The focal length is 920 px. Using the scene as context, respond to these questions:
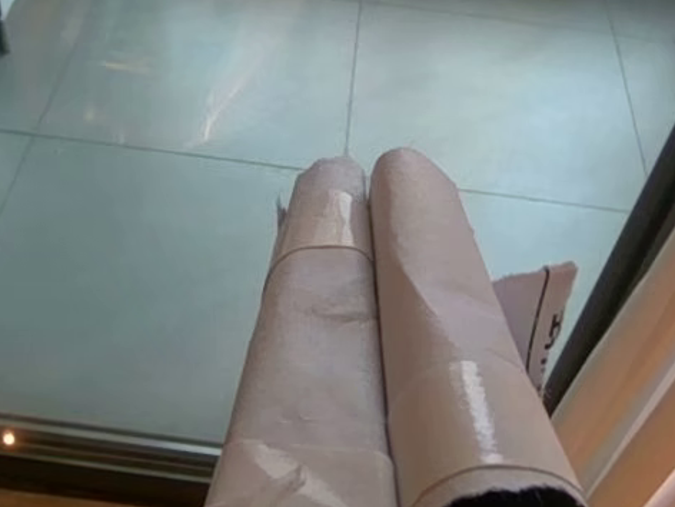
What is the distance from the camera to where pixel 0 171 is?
1.39 meters

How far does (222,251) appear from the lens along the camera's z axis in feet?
4.35

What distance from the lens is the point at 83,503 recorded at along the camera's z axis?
1051 mm

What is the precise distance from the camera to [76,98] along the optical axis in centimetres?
149.0

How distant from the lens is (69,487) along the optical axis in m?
1.06
